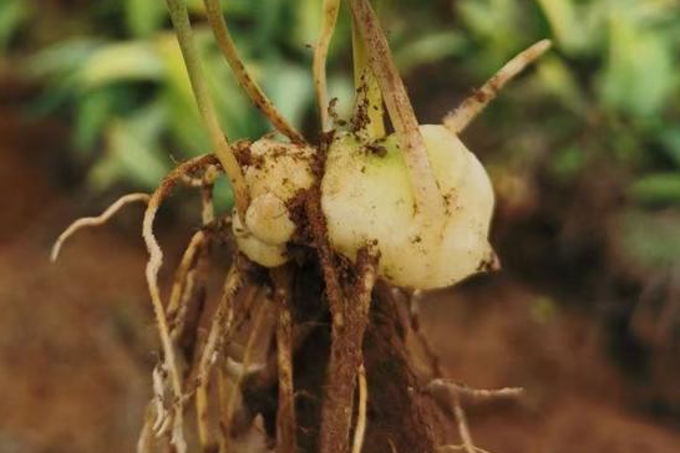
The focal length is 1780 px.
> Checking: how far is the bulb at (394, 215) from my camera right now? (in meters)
Its depth is about 0.238 m.
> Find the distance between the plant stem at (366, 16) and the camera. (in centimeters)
The plant stem at (366, 16) sits about 23.0 cm away.
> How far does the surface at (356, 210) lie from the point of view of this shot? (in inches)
Looks like 9.4 in.
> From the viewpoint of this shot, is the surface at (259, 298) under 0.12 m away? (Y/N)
N
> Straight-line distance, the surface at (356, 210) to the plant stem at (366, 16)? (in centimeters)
That's roughly 2.8 cm.
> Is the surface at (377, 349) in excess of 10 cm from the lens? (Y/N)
Y
